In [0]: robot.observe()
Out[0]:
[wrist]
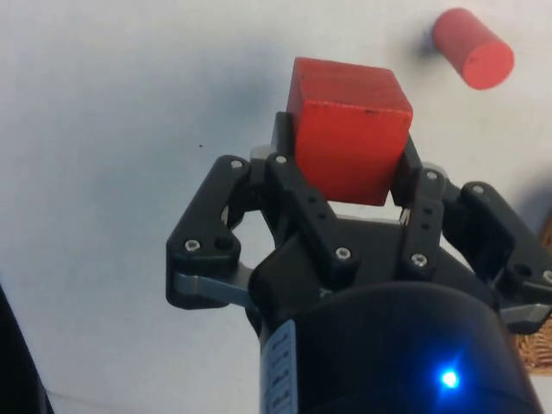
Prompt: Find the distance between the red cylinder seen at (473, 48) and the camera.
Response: Around 11.6 in

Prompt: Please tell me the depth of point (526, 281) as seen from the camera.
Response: Around 5.9 in

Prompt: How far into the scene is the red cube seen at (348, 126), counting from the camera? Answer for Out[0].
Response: Around 7.6 in

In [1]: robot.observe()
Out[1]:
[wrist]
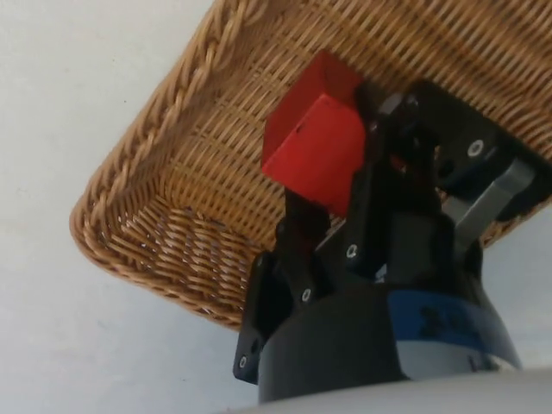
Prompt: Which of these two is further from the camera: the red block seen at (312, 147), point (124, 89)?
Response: Point (124, 89)

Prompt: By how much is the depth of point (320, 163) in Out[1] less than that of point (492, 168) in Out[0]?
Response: 6.5 in

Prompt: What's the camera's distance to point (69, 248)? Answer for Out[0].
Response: Around 16.8 in

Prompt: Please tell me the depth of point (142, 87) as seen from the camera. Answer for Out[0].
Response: Around 13.8 in

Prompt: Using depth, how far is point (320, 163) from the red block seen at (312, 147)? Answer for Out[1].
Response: Around 0.4 in

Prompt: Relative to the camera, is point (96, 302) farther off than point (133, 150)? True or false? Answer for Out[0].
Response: True

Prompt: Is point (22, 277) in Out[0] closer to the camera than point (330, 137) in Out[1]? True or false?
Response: False

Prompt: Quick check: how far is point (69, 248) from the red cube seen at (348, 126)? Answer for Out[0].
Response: Around 12.2 in

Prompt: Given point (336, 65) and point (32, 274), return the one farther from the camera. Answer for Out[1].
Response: Point (32, 274)

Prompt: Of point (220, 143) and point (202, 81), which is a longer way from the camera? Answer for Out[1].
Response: Point (220, 143)

